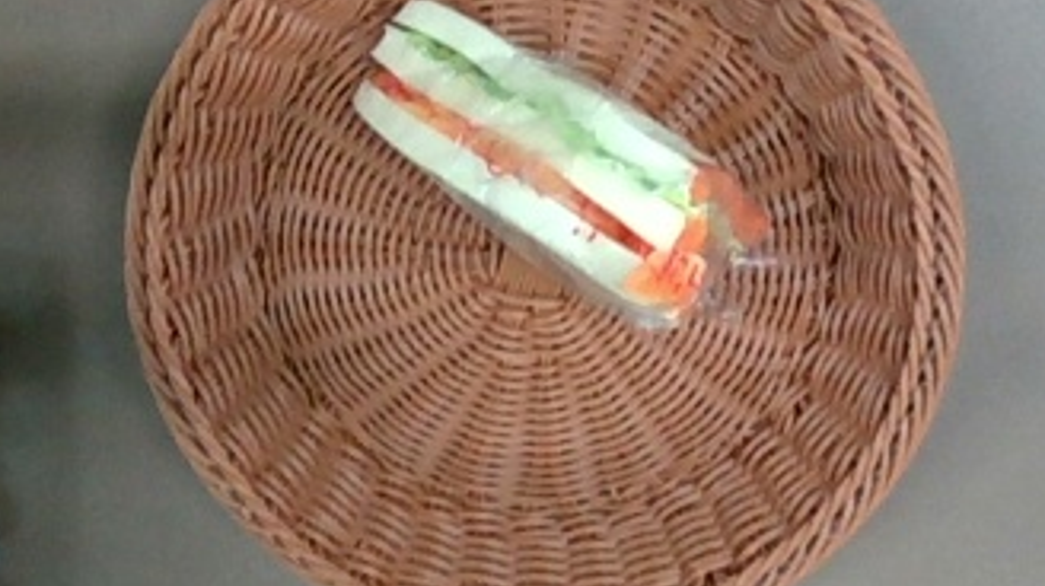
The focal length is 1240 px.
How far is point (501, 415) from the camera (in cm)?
49.1
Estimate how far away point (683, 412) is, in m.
0.48
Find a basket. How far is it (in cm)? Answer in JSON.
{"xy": [517, 472], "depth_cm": 49.9}
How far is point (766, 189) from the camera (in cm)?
45.6
